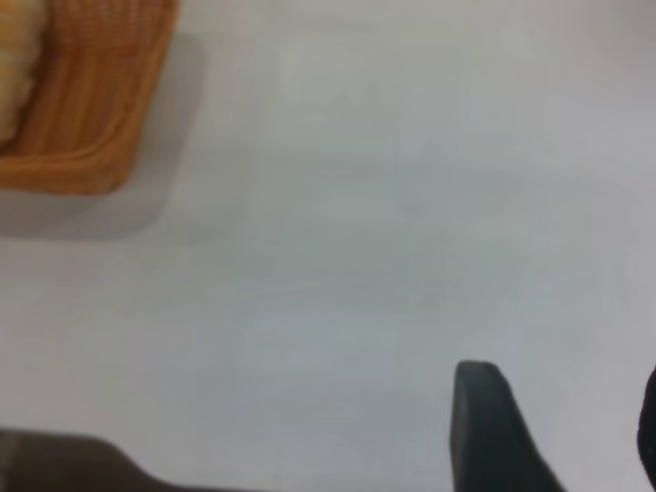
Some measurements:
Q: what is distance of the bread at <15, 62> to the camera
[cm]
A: It's about 45.3 cm away.
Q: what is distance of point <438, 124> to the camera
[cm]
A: It's about 50.6 cm away.
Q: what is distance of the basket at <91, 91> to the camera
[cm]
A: It's about 49.5 cm away.
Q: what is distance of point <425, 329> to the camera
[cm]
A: It's about 43.2 cm away.
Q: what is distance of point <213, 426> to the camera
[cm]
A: It's about 40.1 cm away.
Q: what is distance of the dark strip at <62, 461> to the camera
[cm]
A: It's about 38.9 cm away.
